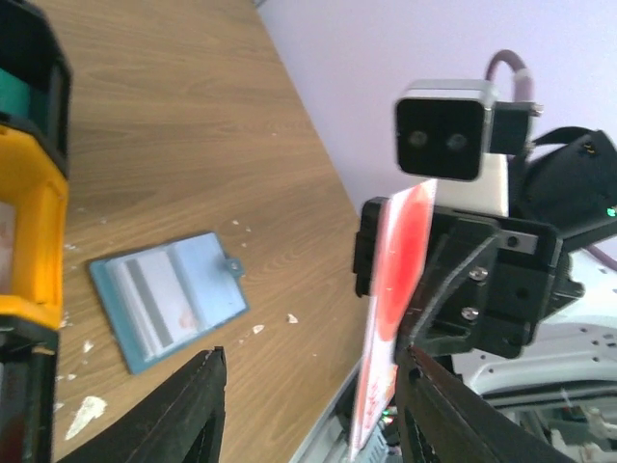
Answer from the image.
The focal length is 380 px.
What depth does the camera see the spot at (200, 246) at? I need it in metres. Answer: approximately 0.419 metres
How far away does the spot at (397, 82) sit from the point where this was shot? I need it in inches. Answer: approximately 28.3 inches
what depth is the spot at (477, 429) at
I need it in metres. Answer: approximately 0.056 metres
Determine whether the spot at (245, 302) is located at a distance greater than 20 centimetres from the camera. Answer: yep
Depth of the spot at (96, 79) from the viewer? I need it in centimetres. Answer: approximately 40.4 centimetres
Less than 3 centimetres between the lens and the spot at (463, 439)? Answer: nope
